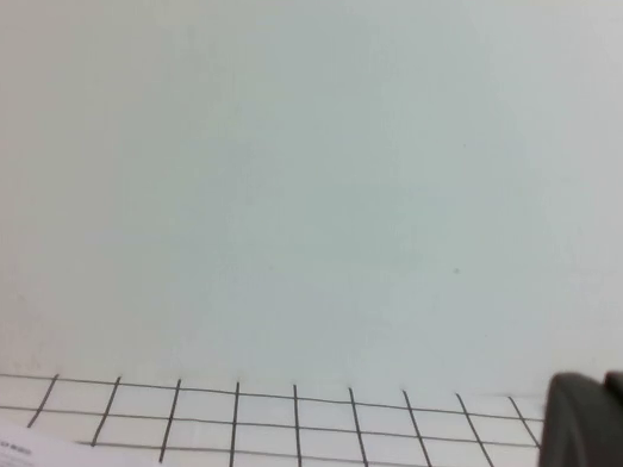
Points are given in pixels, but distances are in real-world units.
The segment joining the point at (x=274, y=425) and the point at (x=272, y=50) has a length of 28.1 cm.
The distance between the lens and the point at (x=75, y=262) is 56.4 cm.
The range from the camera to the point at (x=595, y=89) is 55.8 cm.
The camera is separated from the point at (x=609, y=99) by 56.2 cm.
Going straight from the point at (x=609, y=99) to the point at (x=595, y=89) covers 1.5 cm.
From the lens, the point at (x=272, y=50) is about 52.4 cm away.
